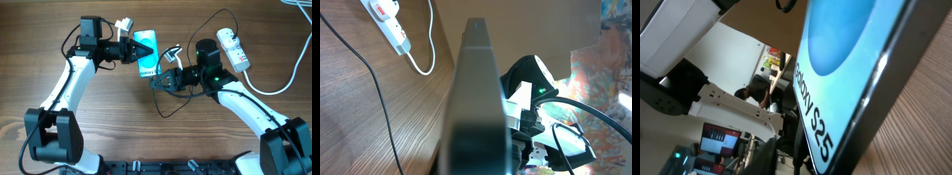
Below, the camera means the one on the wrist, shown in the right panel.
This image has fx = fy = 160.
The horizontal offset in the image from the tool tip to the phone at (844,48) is 0.014 m right.
